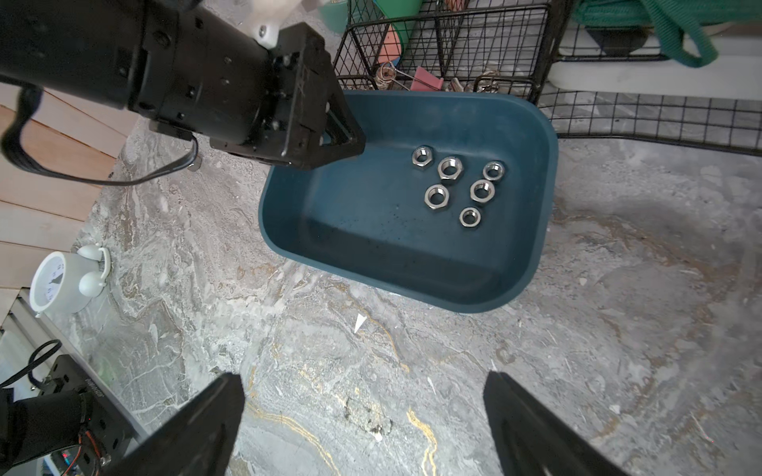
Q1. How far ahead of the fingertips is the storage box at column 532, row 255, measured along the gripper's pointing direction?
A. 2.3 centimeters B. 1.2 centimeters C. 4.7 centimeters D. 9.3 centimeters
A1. D.

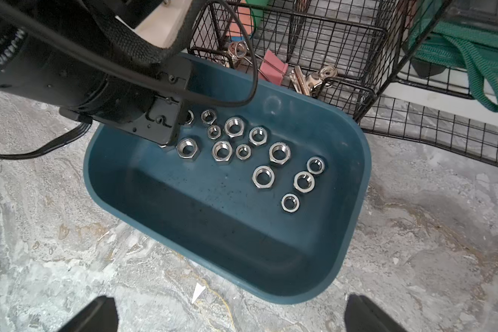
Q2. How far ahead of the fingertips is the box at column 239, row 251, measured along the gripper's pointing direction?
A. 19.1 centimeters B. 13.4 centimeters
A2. B.

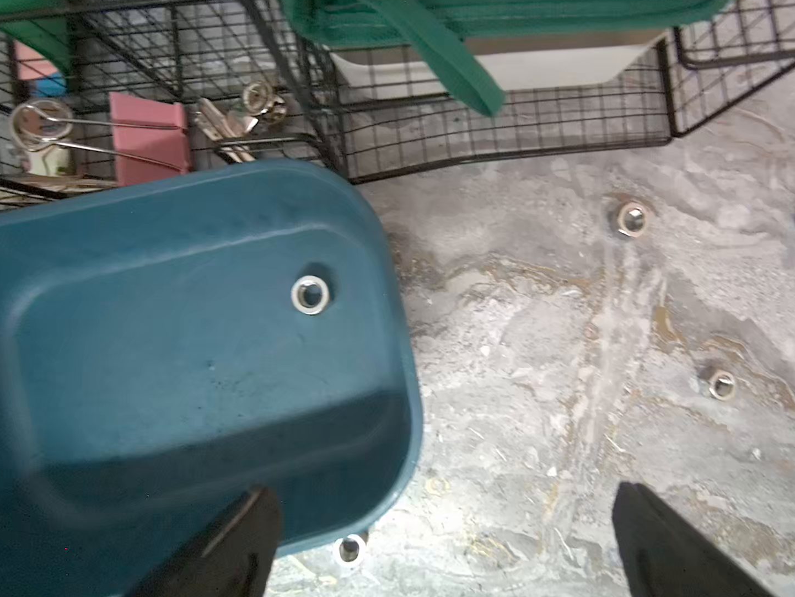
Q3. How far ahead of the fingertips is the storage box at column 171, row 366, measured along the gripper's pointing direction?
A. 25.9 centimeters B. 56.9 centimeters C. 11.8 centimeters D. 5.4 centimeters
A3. C.

